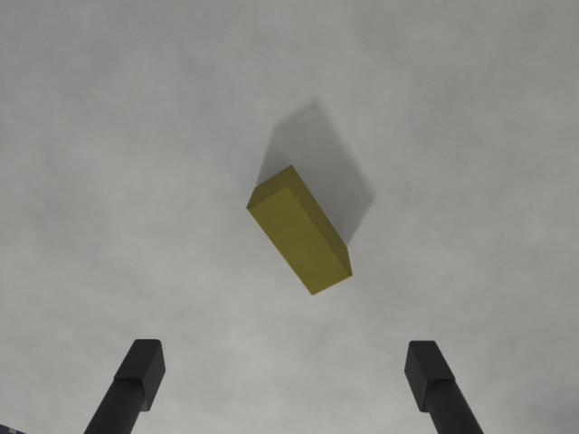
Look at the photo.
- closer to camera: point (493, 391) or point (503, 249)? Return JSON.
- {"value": "point (503, 249)"}
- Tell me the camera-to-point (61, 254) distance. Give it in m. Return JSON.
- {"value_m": 0.254}
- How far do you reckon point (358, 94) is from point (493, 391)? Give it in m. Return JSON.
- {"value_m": 0.257}
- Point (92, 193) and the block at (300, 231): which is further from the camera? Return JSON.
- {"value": "point (92, 193)"}
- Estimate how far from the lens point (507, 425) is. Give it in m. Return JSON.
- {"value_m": 0.300}
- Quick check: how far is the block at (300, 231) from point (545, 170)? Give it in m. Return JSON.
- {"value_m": 0.151}
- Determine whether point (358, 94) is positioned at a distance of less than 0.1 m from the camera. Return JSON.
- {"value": false}
